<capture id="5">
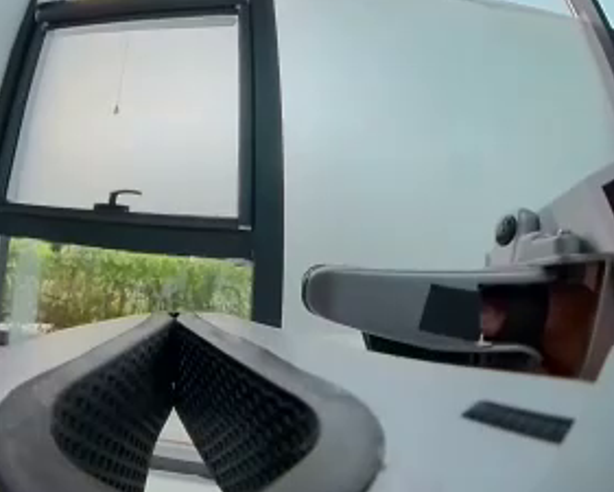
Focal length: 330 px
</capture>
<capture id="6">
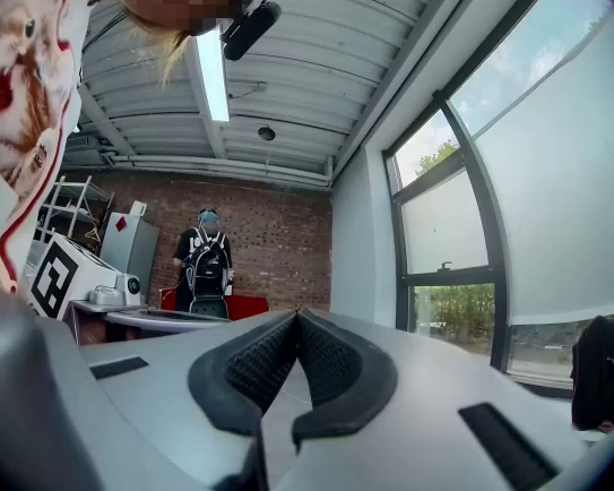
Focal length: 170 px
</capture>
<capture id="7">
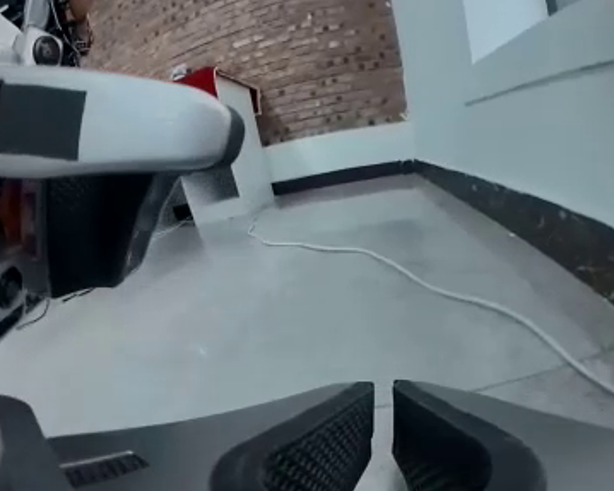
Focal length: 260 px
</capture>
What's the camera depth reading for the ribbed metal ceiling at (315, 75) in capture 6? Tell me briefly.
Depth: 124.2 cm.

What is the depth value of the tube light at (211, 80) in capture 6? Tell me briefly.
Close to 95.2 cm.

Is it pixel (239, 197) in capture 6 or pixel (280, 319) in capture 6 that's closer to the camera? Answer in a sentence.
Pretty sure it's pixel (280, 319) in capture 6.

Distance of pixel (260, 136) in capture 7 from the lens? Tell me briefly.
Looks like 171.1 cm.

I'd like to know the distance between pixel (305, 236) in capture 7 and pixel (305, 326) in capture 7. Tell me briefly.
Approximately 40.7 cm.

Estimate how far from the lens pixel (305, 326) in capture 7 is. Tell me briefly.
Roughly 34.6 cm.

